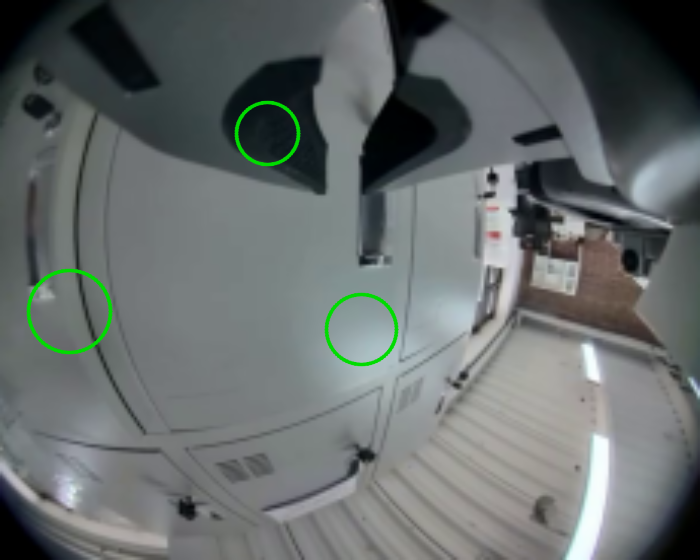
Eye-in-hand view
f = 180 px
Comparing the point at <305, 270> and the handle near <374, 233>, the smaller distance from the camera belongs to the point at <305, 270>.
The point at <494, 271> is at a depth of 270 cm.
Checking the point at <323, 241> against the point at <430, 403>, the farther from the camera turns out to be the point at <430, 403>.
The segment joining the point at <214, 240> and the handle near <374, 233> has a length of 14 cm.
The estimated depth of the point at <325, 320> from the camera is 16 cm.
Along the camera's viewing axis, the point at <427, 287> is 24 cm out.
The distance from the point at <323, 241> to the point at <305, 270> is 3 cm.
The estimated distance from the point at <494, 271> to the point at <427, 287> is 350 cm.
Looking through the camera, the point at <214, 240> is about 10 cm away.
